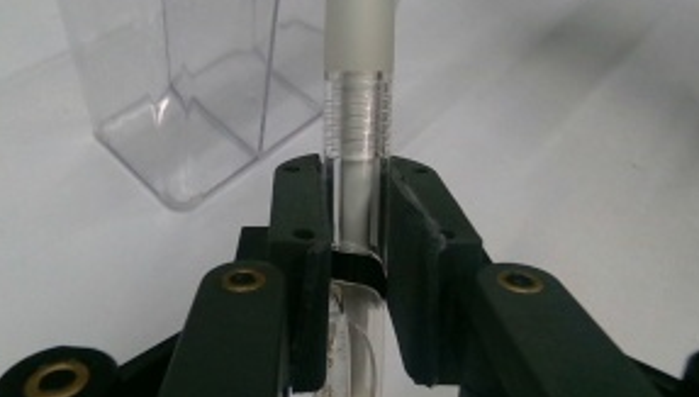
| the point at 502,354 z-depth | 3 in |
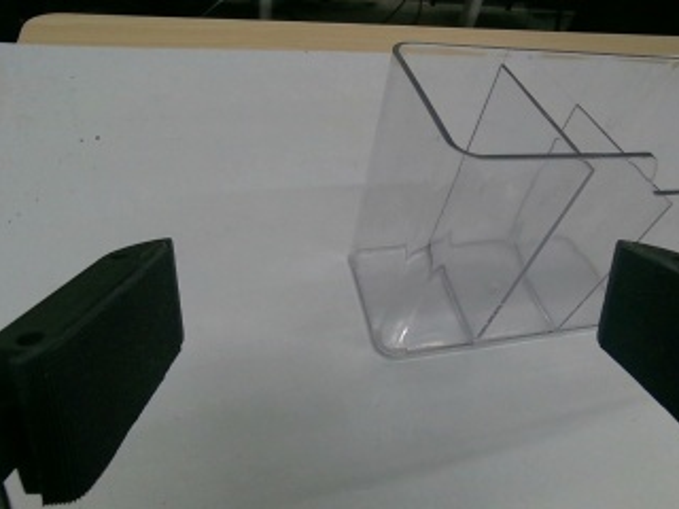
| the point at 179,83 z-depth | 12 in |
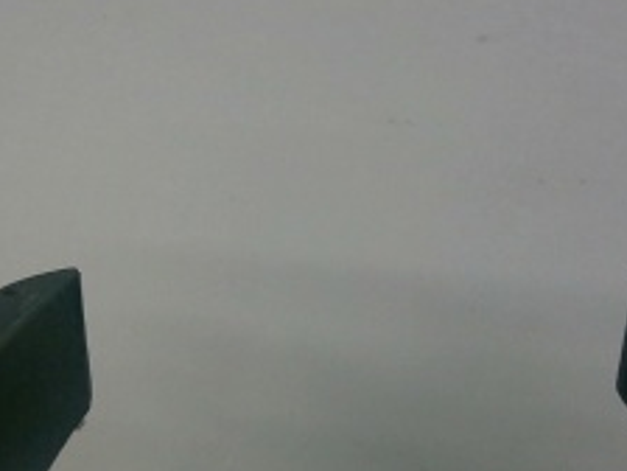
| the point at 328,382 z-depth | 6 in |
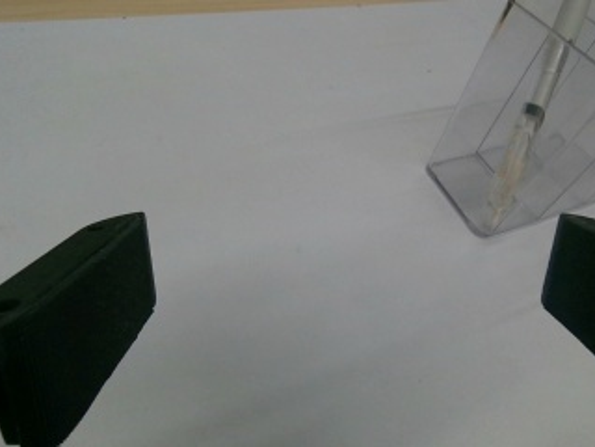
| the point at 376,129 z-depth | 10 in |
